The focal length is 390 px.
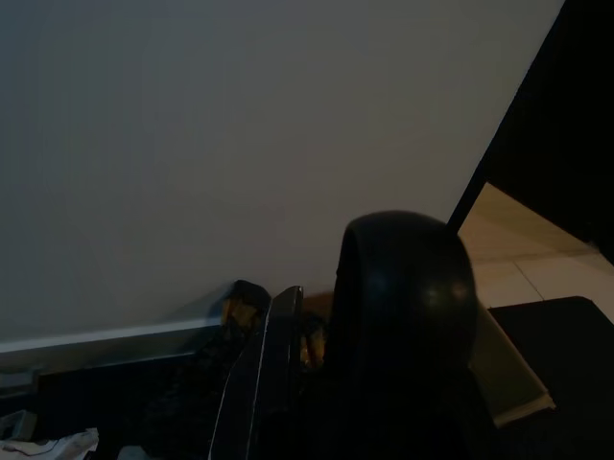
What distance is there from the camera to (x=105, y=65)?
347 mm

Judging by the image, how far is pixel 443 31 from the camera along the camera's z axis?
1.310 ft

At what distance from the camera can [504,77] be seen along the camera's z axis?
0.457m

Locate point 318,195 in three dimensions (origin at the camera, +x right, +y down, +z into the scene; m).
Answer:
(0.023, -0.039, 0.509)

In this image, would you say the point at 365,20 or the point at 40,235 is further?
the point at 40,235

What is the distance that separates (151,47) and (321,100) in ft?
0.573

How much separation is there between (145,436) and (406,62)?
0.583 m

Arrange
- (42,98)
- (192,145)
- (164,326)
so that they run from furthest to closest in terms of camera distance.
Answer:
1. (164,326)
2. (192,145)
3. (42,98)

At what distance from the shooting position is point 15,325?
0.545 m

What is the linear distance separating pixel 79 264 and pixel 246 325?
227 millimetres

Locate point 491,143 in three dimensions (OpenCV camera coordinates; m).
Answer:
(0.263, -0.112, 0.526)

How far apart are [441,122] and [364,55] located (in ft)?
0.479

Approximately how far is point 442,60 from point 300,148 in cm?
18.4

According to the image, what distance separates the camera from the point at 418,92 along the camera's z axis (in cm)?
44.2

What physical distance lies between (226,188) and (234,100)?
0.112m

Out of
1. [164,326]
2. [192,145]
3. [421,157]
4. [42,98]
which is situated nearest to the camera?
[42,98]

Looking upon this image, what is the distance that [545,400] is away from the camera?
55.4cm

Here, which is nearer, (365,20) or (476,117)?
(365,20)

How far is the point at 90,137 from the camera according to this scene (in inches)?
15.31

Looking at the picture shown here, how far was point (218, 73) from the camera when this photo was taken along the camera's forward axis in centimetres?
37.5

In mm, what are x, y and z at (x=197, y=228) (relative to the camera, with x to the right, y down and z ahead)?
(-133, 5, 499)

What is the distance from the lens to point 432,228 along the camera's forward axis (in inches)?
3.00

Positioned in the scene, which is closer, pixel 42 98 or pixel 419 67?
pixel 42 98
